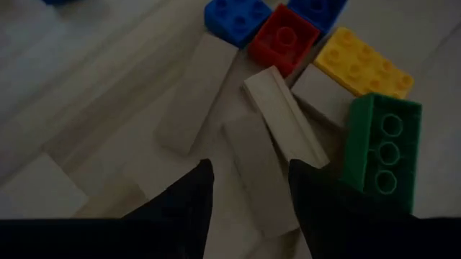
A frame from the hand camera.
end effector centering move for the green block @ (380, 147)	right by 74 millimeters / up by 2 millimeters
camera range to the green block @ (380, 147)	131 millimeters
